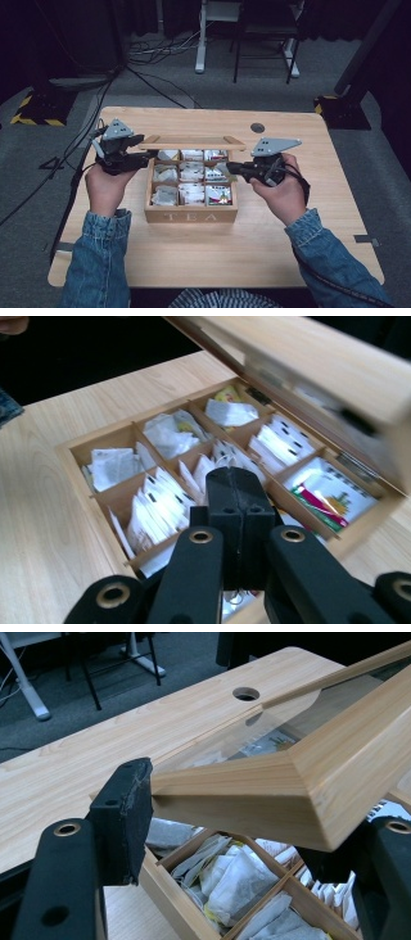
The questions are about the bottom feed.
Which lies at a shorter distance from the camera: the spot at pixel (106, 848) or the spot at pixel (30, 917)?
The spot at pixel (30, 917).
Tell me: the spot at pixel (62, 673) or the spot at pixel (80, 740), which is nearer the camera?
The spot at pixel (80, 740).
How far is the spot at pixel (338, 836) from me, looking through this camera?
~72 millimetres.
